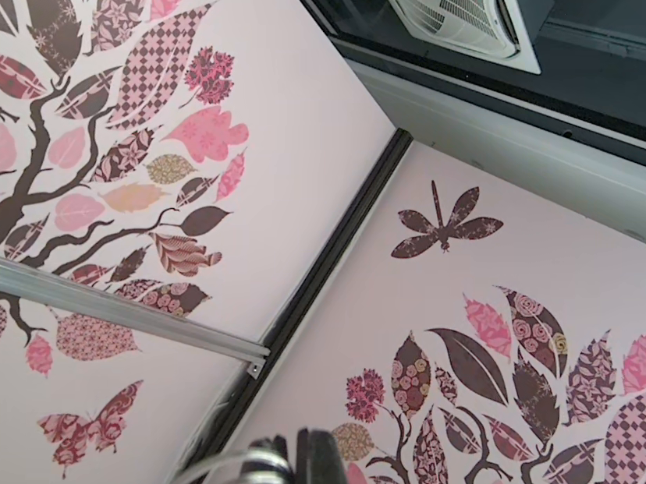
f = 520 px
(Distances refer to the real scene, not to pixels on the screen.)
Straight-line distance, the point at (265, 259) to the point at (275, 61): 37.1 cm.
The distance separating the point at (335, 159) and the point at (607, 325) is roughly 51.7 cm.
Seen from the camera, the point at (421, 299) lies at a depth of 101.9 cm.
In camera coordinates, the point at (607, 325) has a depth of 86.1 cm.
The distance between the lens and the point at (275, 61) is 81.1 cm.
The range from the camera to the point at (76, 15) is 57.2 cm.
